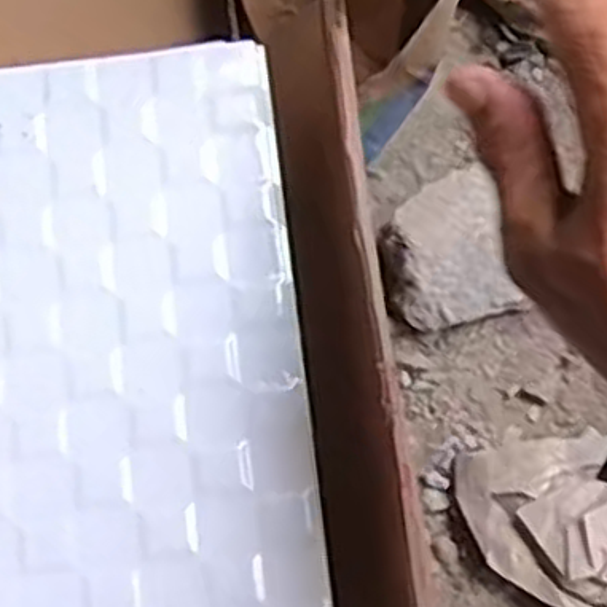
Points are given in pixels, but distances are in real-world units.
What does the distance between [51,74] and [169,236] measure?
0.404 feet

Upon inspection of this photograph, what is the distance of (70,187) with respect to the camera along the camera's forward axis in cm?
56.1

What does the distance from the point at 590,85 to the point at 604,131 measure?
1.5cm

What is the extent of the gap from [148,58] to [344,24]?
4.47 inches

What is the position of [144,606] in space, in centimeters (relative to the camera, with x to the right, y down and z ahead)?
(-8.1, 15.2, 50.9)

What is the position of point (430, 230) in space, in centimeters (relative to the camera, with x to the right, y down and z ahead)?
(7.1, -4.2, 59.1)

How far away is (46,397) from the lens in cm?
53.0

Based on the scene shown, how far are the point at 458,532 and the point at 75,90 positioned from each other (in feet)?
1.09

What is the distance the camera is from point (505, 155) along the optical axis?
0.33 metres

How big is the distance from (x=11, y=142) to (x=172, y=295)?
5.12 inches

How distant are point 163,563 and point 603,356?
0.28 metres

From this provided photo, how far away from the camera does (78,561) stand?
1.677ft

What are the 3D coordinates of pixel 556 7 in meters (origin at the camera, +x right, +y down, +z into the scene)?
(0.074, -0.088, 0.312)

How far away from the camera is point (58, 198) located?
56.1cm

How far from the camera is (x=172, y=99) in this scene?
573 millimetres

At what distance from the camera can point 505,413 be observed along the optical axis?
1.971 ft

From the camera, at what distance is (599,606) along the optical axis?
21.05 inches

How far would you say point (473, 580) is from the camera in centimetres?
57.6
